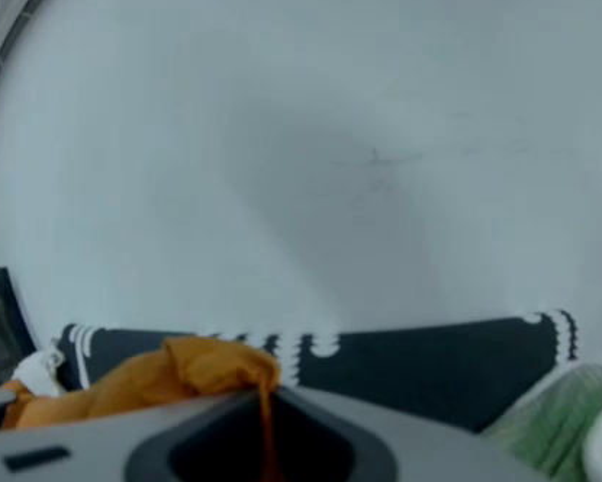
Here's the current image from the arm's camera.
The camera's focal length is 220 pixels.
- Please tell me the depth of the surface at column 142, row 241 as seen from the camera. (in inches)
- 17.4 inches.
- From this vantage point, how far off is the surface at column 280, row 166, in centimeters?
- 37.6 centimeters.
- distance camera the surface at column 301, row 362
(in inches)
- 13.4 inches.
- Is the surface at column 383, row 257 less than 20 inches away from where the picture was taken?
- Yes.
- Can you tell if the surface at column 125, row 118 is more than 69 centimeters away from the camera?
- No.
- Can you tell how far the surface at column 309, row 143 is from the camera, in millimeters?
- 363 millimeters.
